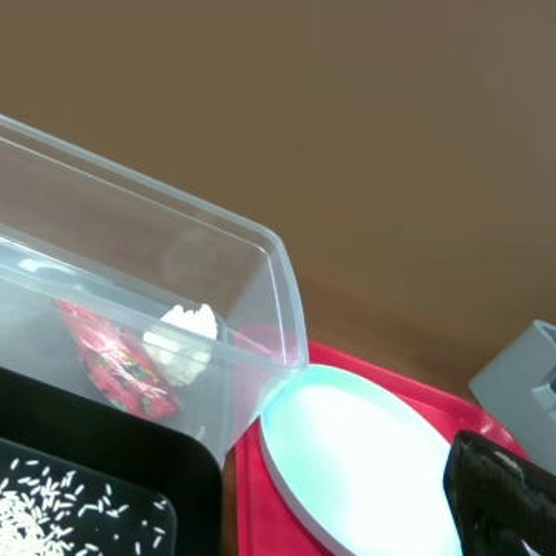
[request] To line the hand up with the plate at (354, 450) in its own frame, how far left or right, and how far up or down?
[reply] Right: 113 mm, down: 213 mm.
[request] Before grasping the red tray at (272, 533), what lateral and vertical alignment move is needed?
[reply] Right: 39 mm, down: 194 mm.
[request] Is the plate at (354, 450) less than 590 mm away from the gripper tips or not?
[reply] Yes.
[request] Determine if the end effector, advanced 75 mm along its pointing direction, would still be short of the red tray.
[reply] Yes.
